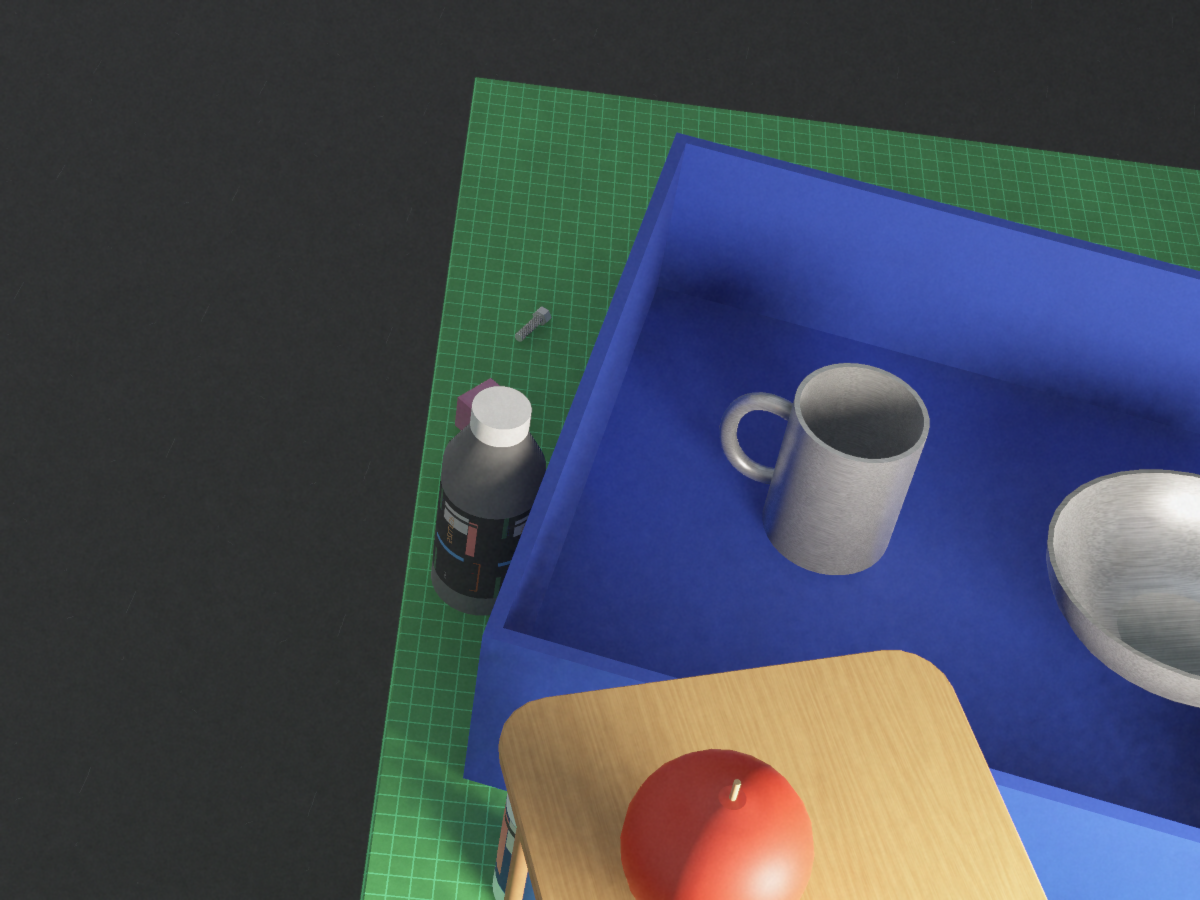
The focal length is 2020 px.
Is the separation between the surface at (653, 407) and the camera under 0.6 metres? no
What's the depth to the mug near (824, 484), in m? A rough figure will do. I'd estimate 1.1 metres.
The bottle near (485, 500) — depth, in m? A rough figure will do. 1.0 metres from the camera.
